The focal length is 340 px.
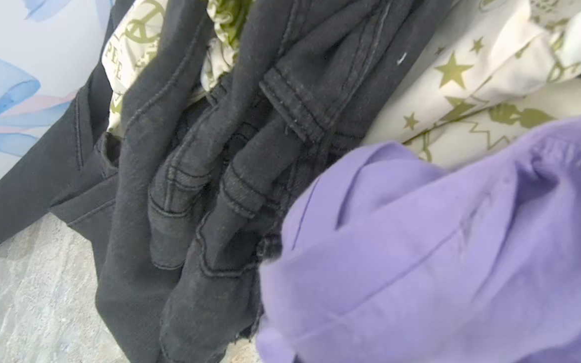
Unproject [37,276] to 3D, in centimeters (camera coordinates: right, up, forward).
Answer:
(-25.5, -8.7, 39.1)

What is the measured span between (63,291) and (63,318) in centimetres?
2.3

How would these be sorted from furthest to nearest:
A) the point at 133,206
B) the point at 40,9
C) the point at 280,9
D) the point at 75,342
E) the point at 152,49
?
the point at 75,342
the point at 40,9
the point at 152,49
the point at 133,206
the point at 280,9

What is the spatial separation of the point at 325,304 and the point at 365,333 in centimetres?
1.0

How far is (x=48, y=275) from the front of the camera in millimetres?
384

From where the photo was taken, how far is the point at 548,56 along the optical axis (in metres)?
0.104

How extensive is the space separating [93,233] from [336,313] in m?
0.293

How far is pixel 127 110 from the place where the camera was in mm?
180

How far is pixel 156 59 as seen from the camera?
17.0 cm

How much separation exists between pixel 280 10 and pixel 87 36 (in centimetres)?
31.6

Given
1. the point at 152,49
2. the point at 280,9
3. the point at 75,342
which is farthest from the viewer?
the point at 75,342

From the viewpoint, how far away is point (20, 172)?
1.182 feet

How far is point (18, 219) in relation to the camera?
385 millimetres

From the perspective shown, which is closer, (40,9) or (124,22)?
(124,22)

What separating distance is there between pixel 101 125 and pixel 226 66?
24.0cm

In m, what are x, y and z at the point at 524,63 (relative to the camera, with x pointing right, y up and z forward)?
(0.085, 0.040, 0.109)

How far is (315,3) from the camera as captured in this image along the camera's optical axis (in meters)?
0.122

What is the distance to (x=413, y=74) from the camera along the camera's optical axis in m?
0.140

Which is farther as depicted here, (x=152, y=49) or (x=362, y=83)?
(x=152, y=49)

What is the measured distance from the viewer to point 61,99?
388 mm

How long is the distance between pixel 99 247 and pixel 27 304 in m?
0.141

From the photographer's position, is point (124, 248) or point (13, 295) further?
point (13, 295)

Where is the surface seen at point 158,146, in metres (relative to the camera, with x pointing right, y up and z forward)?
(-0.066, 0.018, 0.180)
